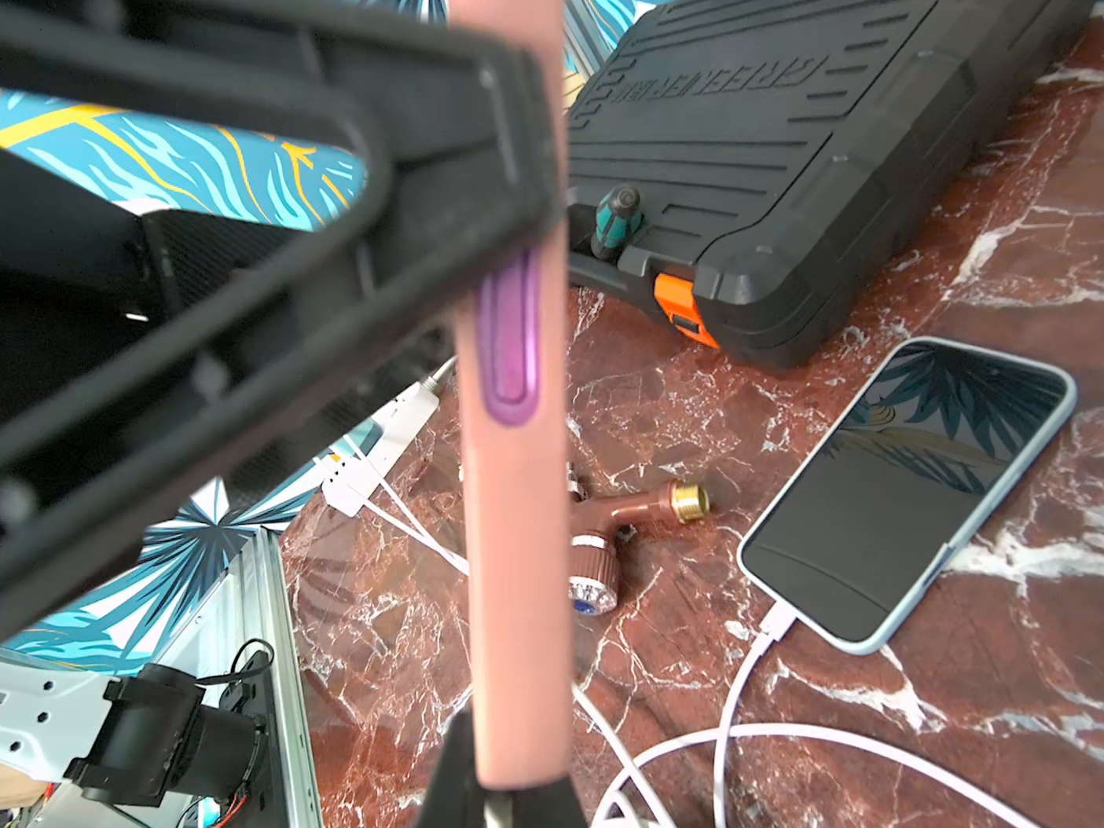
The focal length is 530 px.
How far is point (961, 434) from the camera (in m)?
0.249
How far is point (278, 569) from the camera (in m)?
0.675
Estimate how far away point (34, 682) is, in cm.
35.6
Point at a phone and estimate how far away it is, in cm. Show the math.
Position in the image: (899, 485)
Edge pixels: (797, 610), (1005, 354)
Apparent span = √((1005 - 797)² + (610 - 354)²) = 330 px
Physical span ≈ 15.1 cm
Depth = focal length × physical span / apparent span = 530 × 15.1 / 330 = 24.3 cm
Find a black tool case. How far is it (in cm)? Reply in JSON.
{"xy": [794, 101], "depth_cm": 33.1}
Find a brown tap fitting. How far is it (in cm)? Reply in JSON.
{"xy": [679, 500], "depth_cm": 31.3}
